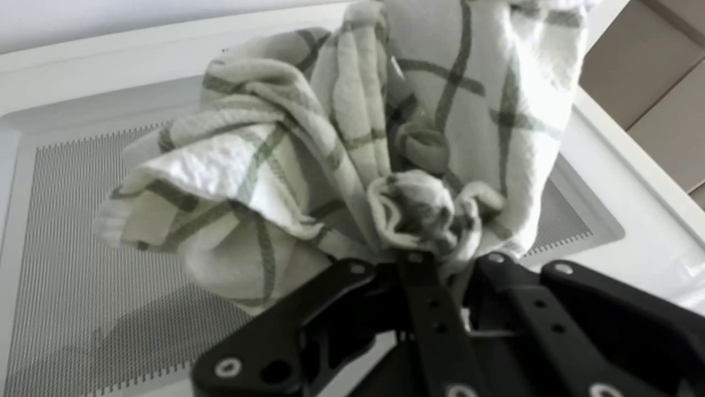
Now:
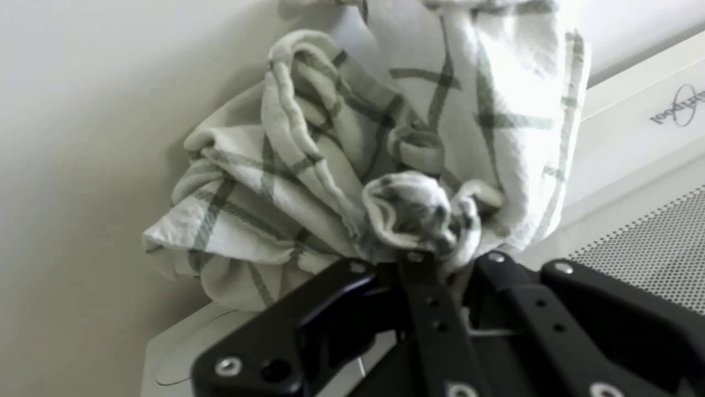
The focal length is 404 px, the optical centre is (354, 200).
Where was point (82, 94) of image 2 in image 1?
out of view
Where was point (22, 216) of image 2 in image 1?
out of view
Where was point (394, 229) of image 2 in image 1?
moved
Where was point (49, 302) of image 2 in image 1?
out of view
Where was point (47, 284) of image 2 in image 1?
out of view
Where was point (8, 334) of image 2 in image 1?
out of view
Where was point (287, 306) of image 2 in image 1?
on the gripper
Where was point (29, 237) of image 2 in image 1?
out of view
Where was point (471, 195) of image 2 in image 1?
moved
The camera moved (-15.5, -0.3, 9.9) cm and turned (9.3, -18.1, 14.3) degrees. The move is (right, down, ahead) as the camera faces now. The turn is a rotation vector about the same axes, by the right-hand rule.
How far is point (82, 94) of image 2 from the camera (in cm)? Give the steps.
In image 1: out of view, so can't triangulate
Depth by eye: about 16.5 cm
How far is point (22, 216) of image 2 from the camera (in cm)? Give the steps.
In image 1: out of view, so can't triangulate
Depth by eye: about 18.9 cm
